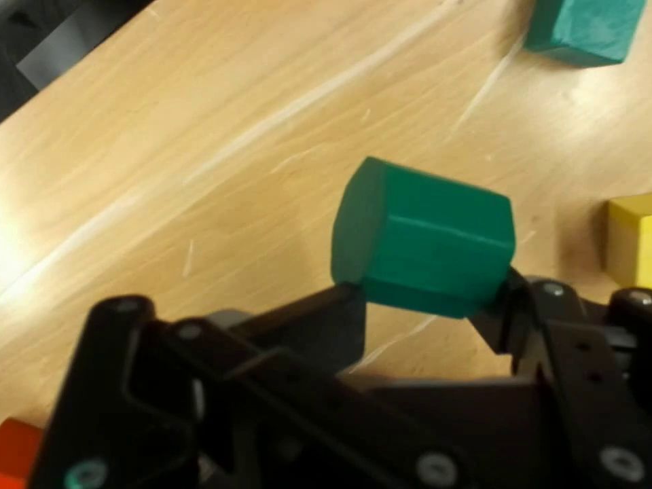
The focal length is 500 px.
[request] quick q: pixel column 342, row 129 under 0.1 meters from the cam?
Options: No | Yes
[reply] No
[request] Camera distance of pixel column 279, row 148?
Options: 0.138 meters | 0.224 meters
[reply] 0.224 meters
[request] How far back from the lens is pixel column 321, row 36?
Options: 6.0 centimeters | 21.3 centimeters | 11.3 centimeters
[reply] 21.3 centimeters
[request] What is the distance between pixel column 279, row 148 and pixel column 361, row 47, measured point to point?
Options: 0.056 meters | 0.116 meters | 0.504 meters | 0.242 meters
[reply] 0.056 meters
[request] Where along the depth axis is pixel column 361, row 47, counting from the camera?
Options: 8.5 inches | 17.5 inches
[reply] 8.5 inches
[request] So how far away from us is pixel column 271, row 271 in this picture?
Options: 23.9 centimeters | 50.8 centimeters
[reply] 23.9 centimeters
